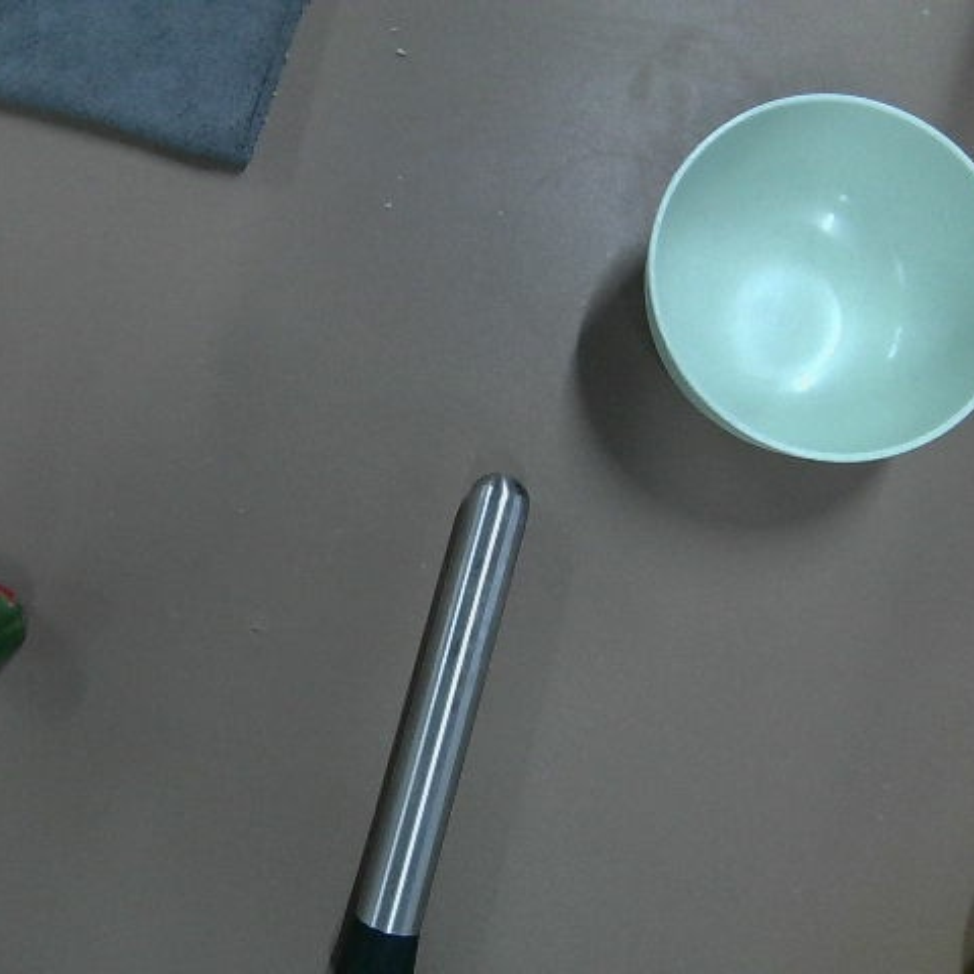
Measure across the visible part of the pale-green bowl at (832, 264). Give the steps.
True size ≈ 13.2 cm
Opposite edges: (832, 96), (832, 459)
Apparent size = 459 - 96 = 363 px
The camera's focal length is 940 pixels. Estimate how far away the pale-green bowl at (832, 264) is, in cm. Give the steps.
Depth = focal length * true size / apparent size = 940 * 13.2 / 363 = 34.2 cm
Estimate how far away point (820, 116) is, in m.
0.34
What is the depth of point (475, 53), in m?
0.40
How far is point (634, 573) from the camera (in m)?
0.37
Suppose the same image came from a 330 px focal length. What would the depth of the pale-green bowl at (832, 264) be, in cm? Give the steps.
Depth = focal length * true size / apparent size = 330 * 13.2 / 363 = 12.0 cm
